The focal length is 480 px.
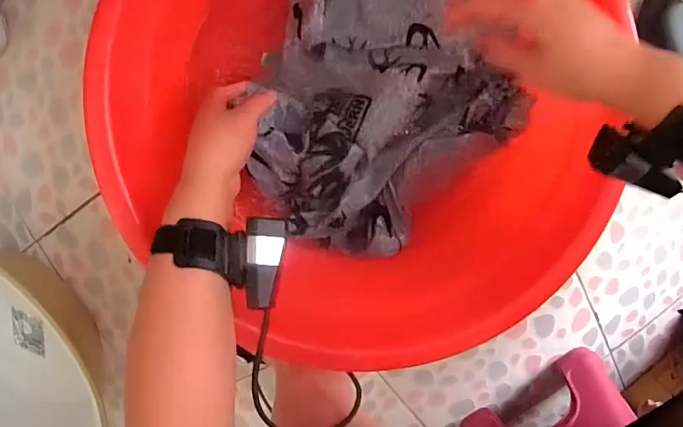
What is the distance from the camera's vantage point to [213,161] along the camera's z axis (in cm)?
35.9

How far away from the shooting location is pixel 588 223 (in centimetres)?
39.7

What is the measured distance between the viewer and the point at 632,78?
0.755 feet

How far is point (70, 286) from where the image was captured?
0.56 m

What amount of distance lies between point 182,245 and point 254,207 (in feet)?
0.57

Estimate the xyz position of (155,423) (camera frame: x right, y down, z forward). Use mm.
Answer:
(-120, 134, 265)

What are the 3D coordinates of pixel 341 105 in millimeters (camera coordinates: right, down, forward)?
(-1, -108, 473)

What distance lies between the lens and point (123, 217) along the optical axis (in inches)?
14.98

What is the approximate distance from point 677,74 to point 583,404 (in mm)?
500

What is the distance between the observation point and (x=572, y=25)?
0.24 m

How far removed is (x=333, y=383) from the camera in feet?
1.41

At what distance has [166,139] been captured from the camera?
418 millimetres

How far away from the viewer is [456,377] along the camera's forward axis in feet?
2.09

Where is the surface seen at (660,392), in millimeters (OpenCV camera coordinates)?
(488, 310, 605)
